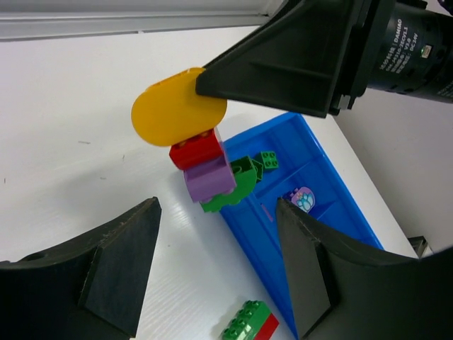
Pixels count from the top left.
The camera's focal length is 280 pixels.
**Question:** Is the small purple lego at (209, 178) narrow enough to fit between fingers with a 0.9 centimeters opening?
(A) Yes (B) No
**Answer:** B

**Question:** Is a gripper opening of 4 centimeters too small to fit around the red lego at (202, 148)?
(A) Yes (B) No
**Answer:** B

